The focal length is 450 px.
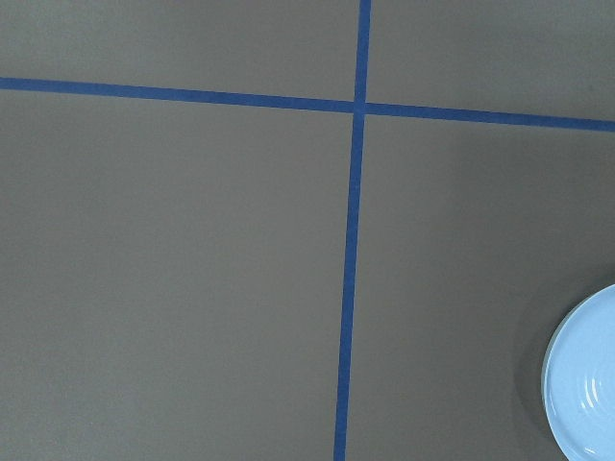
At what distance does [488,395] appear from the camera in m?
0.390

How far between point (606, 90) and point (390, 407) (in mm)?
339

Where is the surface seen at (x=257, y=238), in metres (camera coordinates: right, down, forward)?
(-0.043, 0.005, 0.382)

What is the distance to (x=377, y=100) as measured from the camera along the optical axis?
1.265ft

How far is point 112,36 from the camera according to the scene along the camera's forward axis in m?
0.376

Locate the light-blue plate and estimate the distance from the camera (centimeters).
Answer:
(590, 385), 38.8 centimeters

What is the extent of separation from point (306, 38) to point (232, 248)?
0.625ft

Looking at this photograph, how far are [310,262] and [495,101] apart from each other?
21.4 cm

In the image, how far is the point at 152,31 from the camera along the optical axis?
1.238 feet

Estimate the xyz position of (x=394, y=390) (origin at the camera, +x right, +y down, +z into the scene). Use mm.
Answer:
(75, 137, 387)

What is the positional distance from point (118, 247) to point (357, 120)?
0.758ft

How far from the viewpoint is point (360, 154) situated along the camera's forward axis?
15.17 inches

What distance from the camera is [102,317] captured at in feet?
1.238

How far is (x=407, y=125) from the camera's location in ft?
1.269

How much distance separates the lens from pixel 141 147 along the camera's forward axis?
378mm
